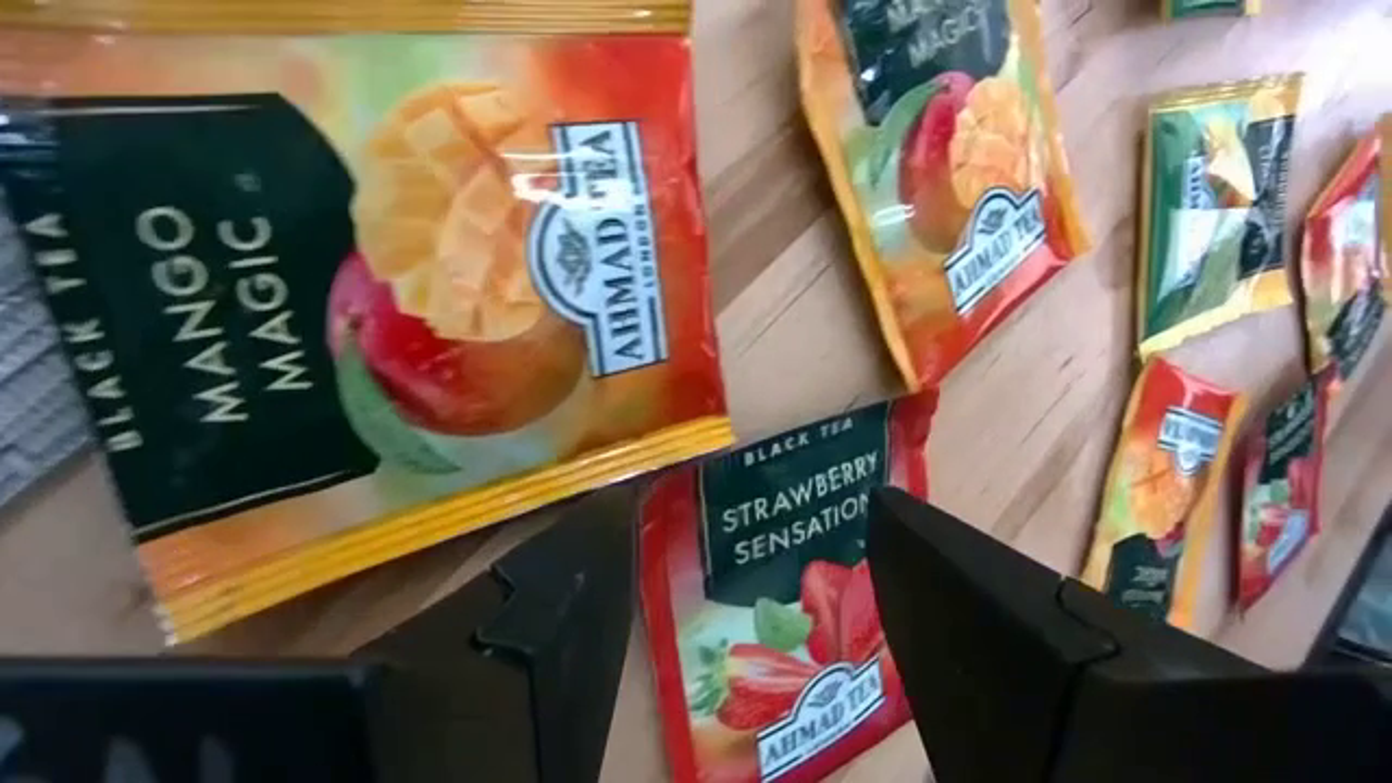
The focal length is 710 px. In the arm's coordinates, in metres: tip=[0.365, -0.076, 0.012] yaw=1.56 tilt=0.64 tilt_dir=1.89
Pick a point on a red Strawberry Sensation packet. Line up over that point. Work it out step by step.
Red Strawberry Sensation packet: at (788, 588)
Going straight down, the gripper lands at: (738, 509)
Offset right in the image ~ 0.012 m
Offset up in the image ~ -0.018 m
Image right, in the arm's axes = (cos(yaw), sin(yaw)) = (cos(1.56), sin(1.56)) = (0.011, 1.000)
Image up, in the arm's axes = (-sin(yaw), cos(yaw)) = (-1.000, 0.011)
Move = offset right * image right + offset up * image up = 0.012 * (0.011, 1.000) + (-0.018) * (-1.000, 0.011) = (0.018, 0.012) m
Goal = tip + move = (0.365, -0.076) + (0.018, 0.012) = (0.383, -0.064) m
Distance to move = sqrt(0.018**2 + 0.012**2) = 0.022 m
Lined up to begin with (within 0.02 m)? 0.022 >= 0.02, so no
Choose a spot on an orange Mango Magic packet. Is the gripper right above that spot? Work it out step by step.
Orange Mango Magic packet: at (373, 283)
Going straight down, the gripper lands at: (738, 509)
Offset right in the image ~ -0.052 m
Offset up in the image ~ 0.036 m
Image right, in the arm's axes = (cos(yaw), sin(yaw)) = (cos(1.56), sin(1.56)) = (0.011, 1.000)
Image up, in the arm's axes = (-sin(yaw), cos(yaw)) = (-1.000, 0.011)
Move = offset right * image right + offset up * image up = -0.052 * (0.011, 1.000) + 0.036 * (-1.000, 0.011) = (-0.037, -0.052) m
Goal = tip + move = (0.365, -0.076) + (-0.037, -0.052) = (0.328, -0.128) m
Distance to move = sqrt((-0.037)**2 + (-0.052)**2) = 0.064 m
Lined up (within 0.02 m)? 0.064 >= 0.02, so no
